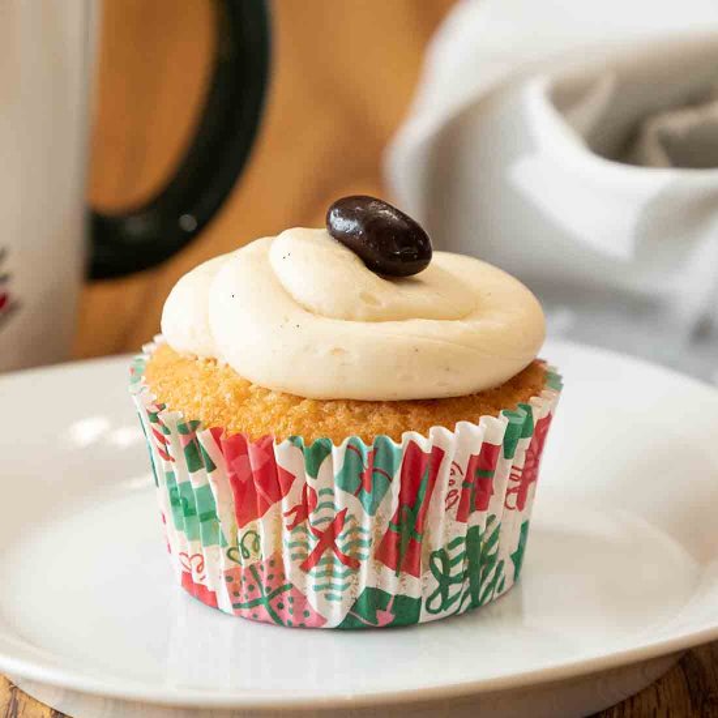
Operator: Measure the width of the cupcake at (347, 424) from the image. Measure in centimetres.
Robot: 6.8 centimetres.
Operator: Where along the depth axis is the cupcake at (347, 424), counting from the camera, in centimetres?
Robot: 30.2 centimetres.
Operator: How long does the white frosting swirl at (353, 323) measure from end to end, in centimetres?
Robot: 6.1 centimetres.
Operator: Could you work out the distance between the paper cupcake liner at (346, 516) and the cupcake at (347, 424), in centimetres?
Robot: 1.6 centimetres.
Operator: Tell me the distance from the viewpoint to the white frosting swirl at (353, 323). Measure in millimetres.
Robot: 302 millimetres.
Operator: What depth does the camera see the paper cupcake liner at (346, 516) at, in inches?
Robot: 12.1 inches.
